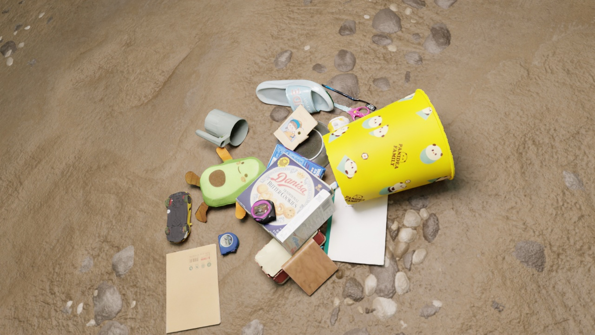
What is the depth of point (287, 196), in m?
1.048
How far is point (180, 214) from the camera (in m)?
1.171
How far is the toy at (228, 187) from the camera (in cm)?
117.5
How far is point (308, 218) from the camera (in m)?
0.984
